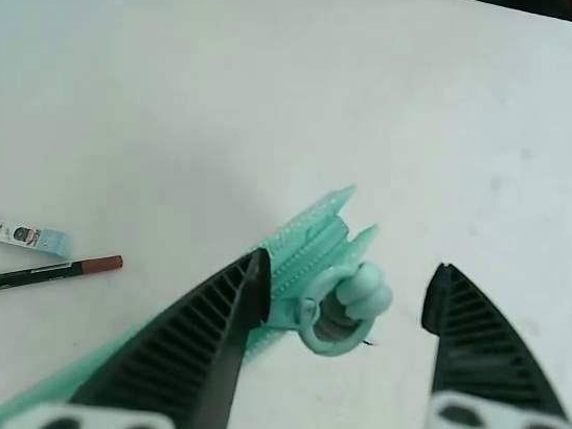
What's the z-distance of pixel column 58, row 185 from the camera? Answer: I'd say 323 millimeters.
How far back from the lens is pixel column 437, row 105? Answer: About 315 millimeters from the camera.
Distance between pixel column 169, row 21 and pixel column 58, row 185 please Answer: About 137 millimeters.
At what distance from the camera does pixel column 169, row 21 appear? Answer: The camera is 335 millimeters from pixel column 169, row 21.
